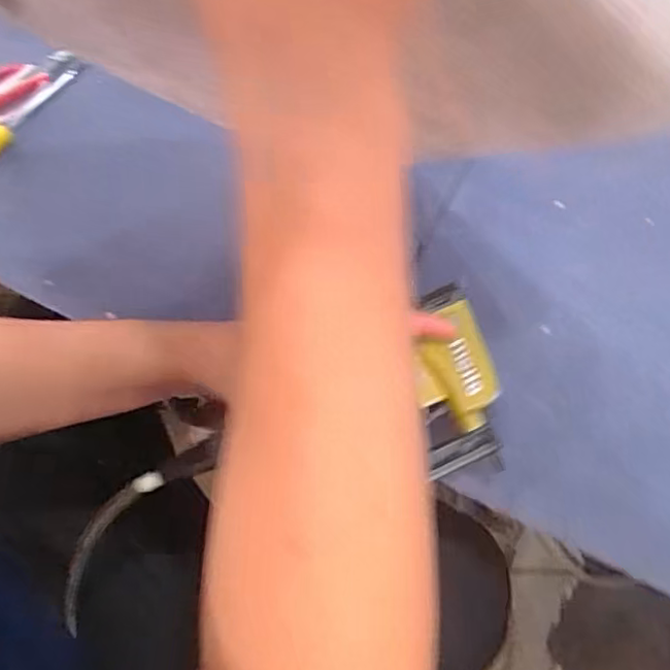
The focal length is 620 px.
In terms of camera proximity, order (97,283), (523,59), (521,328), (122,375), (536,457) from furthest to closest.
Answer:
1. (97,283)
2. (521,328)
3. (536,457)
4. (122,375)
5. (523,59)

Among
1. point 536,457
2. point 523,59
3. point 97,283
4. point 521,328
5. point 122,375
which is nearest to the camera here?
point 523,59

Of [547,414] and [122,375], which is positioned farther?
[547,414]

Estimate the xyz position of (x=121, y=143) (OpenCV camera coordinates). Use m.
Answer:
(-0.253, -0.228, 0.729)

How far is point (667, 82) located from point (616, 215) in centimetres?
31.7

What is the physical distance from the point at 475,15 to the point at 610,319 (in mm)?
383

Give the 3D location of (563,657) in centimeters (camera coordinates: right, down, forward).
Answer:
(42.3, 58.4, 119.5)

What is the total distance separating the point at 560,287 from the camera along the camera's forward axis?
580 mm

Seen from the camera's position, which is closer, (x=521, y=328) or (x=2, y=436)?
(x=2, y=436)

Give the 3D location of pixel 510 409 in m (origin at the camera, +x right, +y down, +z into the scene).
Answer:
(0.150, 0.062, 0.527)

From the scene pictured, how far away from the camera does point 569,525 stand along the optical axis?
486mm

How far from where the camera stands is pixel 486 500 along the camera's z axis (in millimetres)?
501

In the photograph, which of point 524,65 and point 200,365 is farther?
point 200,365

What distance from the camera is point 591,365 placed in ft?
1.802

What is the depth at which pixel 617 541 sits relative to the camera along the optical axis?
477 millimetres

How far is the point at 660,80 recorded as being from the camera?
0.993 feet

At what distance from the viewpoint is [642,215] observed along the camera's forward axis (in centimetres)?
60.1

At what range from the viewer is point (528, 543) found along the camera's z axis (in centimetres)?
120.7

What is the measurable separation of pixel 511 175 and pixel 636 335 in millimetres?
204

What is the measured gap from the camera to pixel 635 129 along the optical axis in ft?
1.186

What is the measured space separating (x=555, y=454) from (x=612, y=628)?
0.881 m

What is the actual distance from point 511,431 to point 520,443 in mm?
12

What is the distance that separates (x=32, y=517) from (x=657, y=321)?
1.973 feet
